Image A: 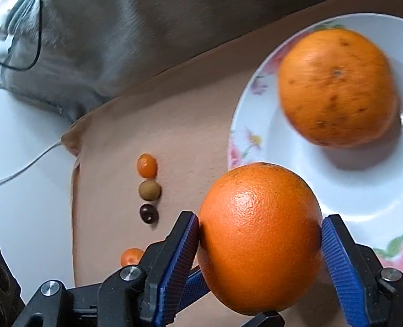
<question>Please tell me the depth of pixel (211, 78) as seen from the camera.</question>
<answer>28.0 cm.</answer>
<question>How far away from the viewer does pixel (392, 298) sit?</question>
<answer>5.7 cm.</answer>
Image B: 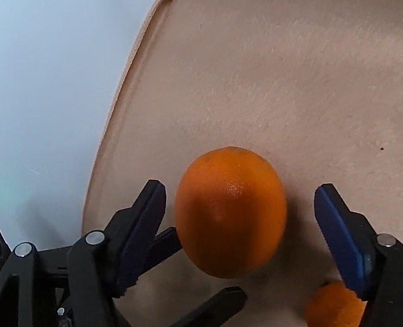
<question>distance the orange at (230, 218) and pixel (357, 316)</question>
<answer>9.0 cm.</answer>
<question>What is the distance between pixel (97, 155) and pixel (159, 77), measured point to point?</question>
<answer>11.6 cm.</answer>
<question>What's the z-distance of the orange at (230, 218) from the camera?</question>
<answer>12.3 cm.</answer>
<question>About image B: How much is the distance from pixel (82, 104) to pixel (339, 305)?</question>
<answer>25.1 cm.</answer>
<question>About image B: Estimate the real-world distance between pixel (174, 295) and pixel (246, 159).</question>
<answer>16.3 cm.</answer>
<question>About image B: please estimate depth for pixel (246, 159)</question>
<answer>13.3 cm.</answer>
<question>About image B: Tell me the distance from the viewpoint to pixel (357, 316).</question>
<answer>10.6 cm.</answer>
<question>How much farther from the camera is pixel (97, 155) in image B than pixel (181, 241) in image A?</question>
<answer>17.3 cm.</answer>
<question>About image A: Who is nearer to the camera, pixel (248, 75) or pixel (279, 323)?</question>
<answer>Pixel (279, 323).</answer>
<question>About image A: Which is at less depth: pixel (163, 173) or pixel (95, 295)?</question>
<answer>Pixel (95, 295).</answer>
